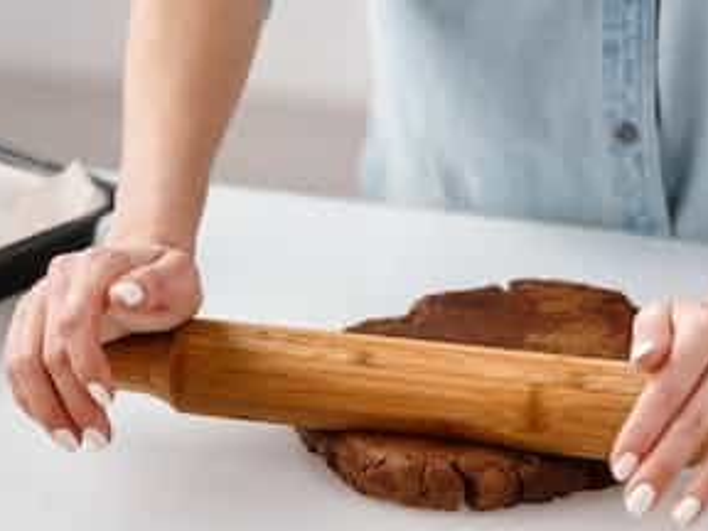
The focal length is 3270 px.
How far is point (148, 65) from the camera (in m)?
1.850
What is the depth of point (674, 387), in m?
1.593
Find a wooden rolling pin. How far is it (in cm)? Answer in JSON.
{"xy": [411, 387], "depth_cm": 166.7}
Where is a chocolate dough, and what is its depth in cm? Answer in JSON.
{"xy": [475, 460], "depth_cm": 165.8}
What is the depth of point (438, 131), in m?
2.044
